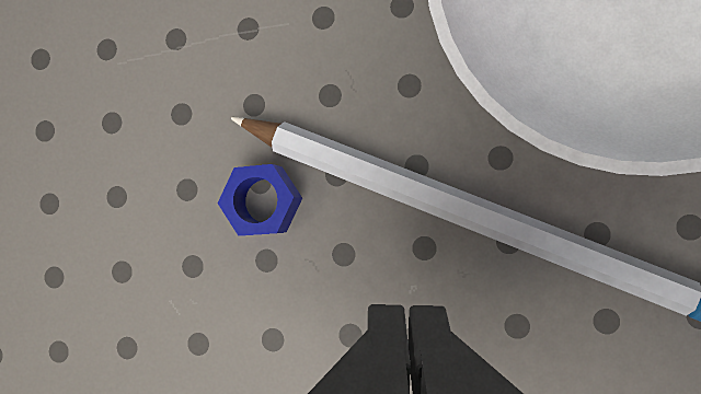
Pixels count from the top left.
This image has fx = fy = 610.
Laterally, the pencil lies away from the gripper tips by 0.8 inches to the right.
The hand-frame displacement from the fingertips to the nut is 1.8 inches to the left, 0.8 inches up and 1.5 inches forward.
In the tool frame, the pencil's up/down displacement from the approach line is 0.7 inches up.
